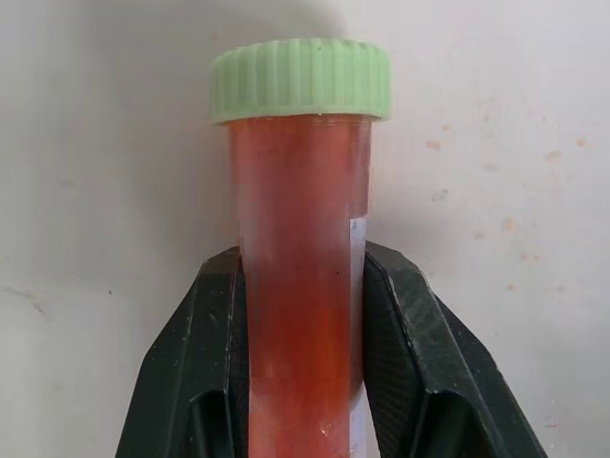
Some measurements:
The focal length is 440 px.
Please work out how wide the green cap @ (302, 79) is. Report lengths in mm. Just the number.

12

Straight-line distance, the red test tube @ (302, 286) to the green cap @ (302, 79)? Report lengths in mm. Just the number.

36

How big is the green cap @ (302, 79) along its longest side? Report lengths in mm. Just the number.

33

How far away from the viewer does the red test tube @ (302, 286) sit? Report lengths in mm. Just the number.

78

